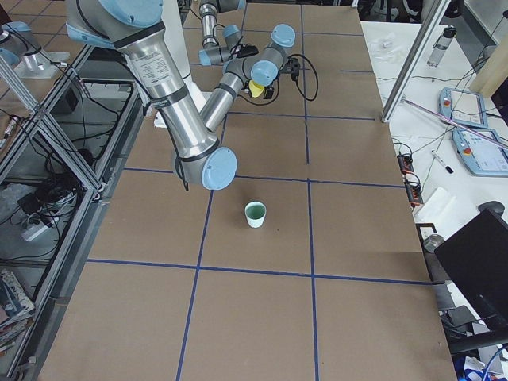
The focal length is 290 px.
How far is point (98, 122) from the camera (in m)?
2.469
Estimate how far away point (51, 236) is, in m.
1.868
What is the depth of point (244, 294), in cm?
97.4
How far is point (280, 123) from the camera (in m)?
1.443
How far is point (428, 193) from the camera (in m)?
1.329
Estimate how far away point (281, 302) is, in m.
0.957
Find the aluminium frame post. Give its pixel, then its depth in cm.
(436, 13), 101.6 cm
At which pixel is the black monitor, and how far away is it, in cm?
(473, 260), 84.1 cm
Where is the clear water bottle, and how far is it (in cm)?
(443, 42), 181.0 cm
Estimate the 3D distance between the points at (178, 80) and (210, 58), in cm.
80.9
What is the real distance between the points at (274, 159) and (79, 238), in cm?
152.4
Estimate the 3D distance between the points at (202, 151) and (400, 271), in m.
0.793
